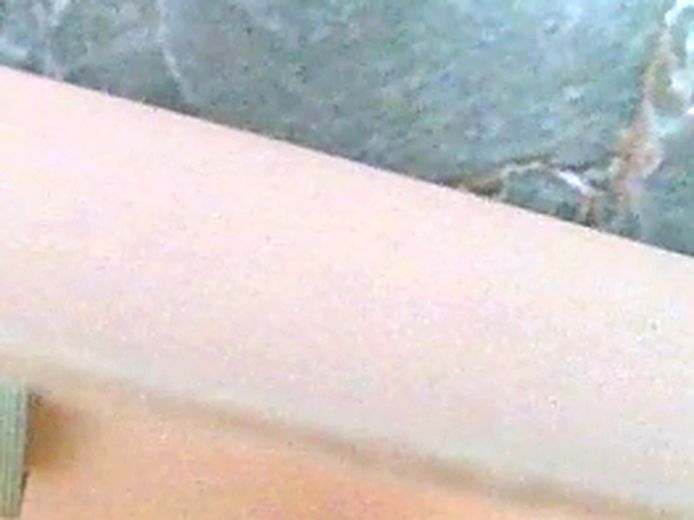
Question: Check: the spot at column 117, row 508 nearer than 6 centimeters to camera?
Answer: no

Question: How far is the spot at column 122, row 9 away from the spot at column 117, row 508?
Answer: Just about 3.7 centimeters.

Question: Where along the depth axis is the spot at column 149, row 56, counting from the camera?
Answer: Estimated at 6.2 centimeters.

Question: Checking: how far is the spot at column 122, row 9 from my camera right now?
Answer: It's roughly 6.1 centimeters from the lens.

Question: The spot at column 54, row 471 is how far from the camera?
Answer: I'd say 7.4 centimeters.

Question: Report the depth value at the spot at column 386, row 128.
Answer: Roughly 6.6 centimeters.

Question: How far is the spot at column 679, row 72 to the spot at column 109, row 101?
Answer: Looks like 3.5 centimeters.

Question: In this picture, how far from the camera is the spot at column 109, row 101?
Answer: Depth: 6.1 centimeters.

